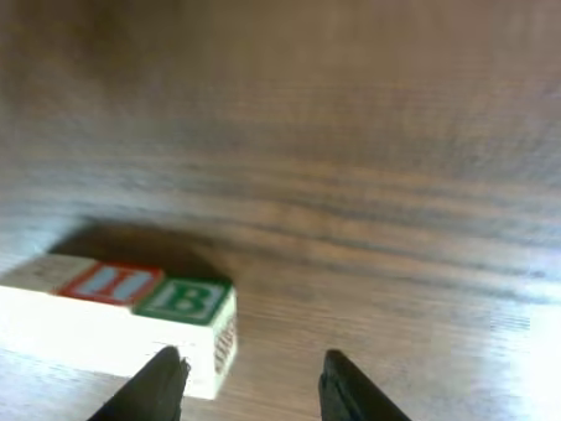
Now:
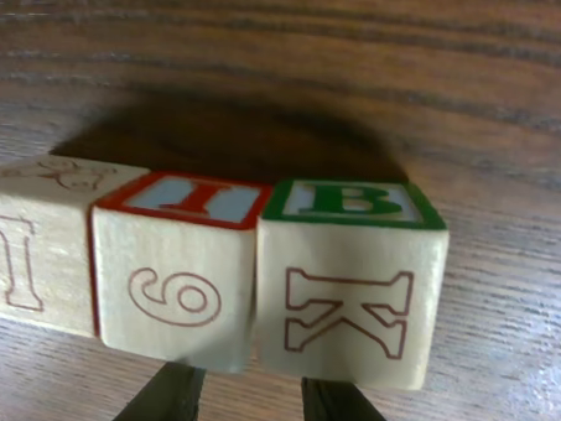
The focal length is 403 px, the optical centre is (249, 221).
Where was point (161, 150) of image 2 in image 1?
[102, 249]
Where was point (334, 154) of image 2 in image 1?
[190, 249]
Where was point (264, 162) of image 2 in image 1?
[156, 254]
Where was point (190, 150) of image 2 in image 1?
[117, 249]
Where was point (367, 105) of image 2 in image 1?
[201, 224]
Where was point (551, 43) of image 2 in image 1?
[282, 192]
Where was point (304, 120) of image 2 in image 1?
[171, 232]
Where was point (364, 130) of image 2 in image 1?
[202, 237]
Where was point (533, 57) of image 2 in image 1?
[275, 199]
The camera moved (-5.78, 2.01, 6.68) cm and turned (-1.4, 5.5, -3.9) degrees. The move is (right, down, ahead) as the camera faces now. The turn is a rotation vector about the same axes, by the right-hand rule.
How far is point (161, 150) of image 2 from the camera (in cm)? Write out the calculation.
In image 1: (102, 249)
Lens distortion: small
Corrected for the turn = (102, 249) rotated by (1.4, -5.5, 3.9) degrees = (55, 228)
Disparity in x = 55 - 161 = -106 px
Pixels from centre = 55 - 249 = -194 px
Depth = (focal length · move right - pixels from centre · move ahead) / disparity = (403 · (-5.78) - (-194) · 6.68) / (-106) = (-2329.34 - (-1295.92)) / (-106) = -1033.42 / (-106) = 9.7 cm
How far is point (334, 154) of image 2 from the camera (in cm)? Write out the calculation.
In image 1: (190, 249)
Lens distortion: small
Corrected for the turn = (190, 249) rotated by (1.4, -5.5, 3.9) degrees = (148, 234)
Disparity in x = 148 - 334 = -186 px
Pixels from centre = 148 - 249 = -101 px
Depth = (focal length · move right - pixels from centre · move ahead) / disparity = (403 · (-5.78) - (-101) · 6.68) / (-186) = (-2329.34 - (-674.68)) / (-186) = -1654.66 / (-186) = 8.9 cm
